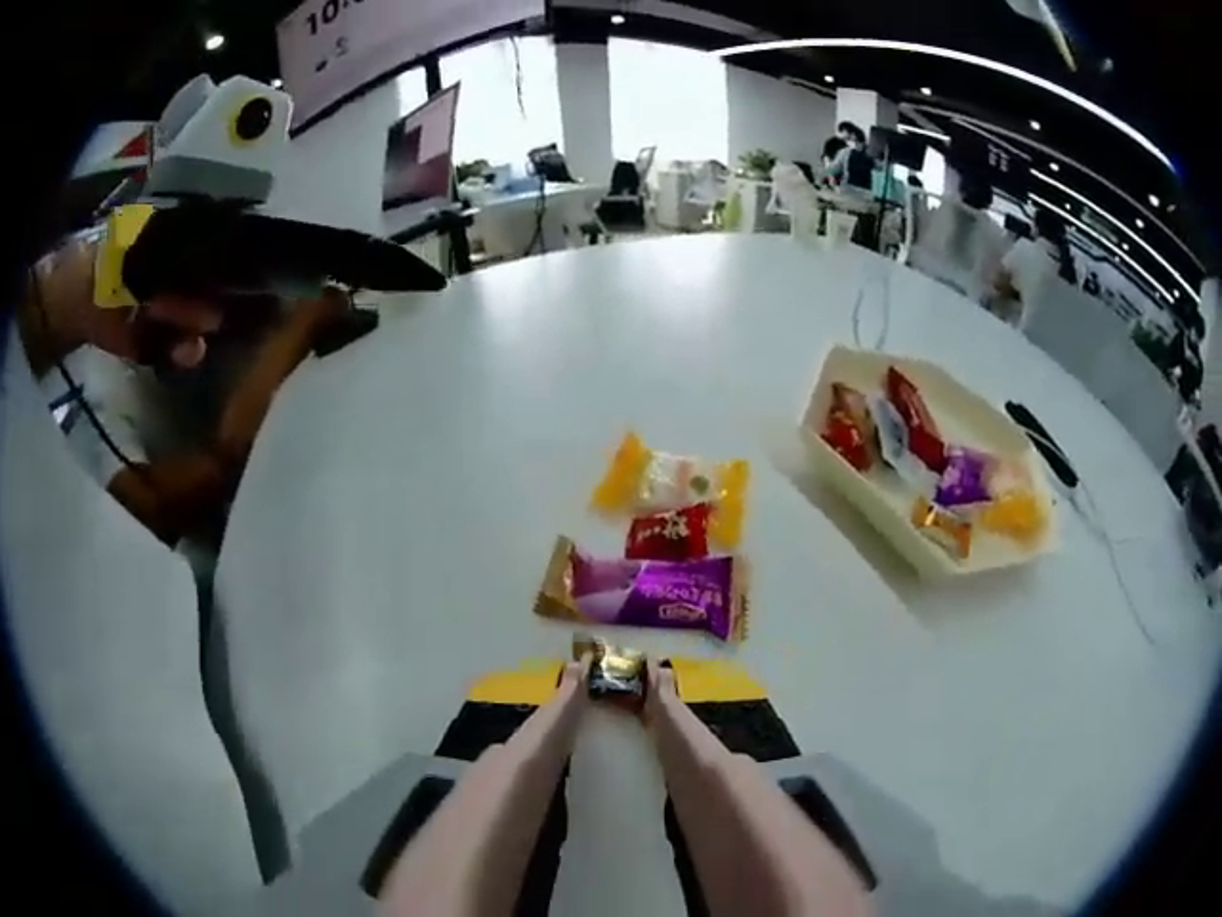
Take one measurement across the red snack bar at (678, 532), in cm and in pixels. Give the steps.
True size ≈ 3.8 cm
Edge pixels: (627, 538), (707, 530)
Apparent size = √((707 − 627)² + (538 − 530)²) = 80 px
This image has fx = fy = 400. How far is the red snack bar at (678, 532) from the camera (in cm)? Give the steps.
Depth = focal length × true size ÷ apparent size = 400 × 3.8 ÷ 80 = 19.0 cm
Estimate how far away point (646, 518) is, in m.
0.192
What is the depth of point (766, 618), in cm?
17.1
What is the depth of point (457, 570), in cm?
17.1
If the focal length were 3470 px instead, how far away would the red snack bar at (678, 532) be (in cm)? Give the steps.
Depth = focal length × true size ÷ apparent size = 3470 × 3.8 ÷ 80 = 164.8 cm
